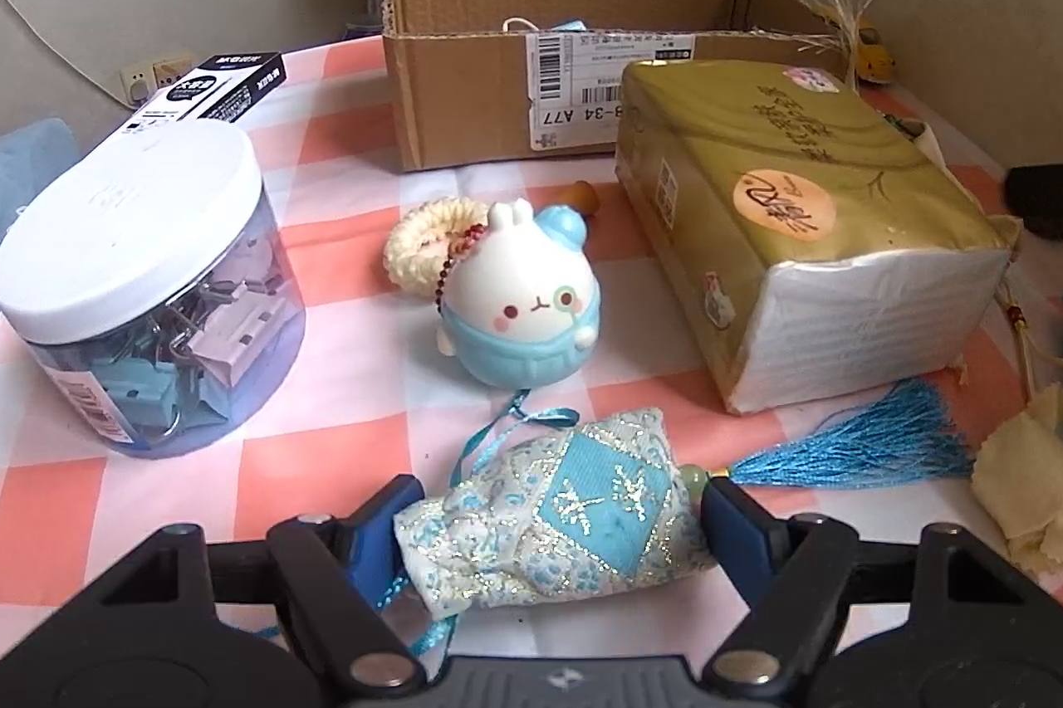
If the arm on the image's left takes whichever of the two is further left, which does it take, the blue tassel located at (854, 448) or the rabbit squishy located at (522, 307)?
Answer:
the rabbit squishy
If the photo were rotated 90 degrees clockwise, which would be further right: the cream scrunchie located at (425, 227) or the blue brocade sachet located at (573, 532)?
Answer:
the cream scrunchie
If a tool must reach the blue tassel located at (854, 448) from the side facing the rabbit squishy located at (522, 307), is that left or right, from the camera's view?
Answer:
left
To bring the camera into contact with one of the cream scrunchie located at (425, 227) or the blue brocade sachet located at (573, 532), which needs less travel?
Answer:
the blue brocade sachet
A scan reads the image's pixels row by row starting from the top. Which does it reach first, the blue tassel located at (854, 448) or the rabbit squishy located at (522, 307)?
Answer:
the rabbit squishy
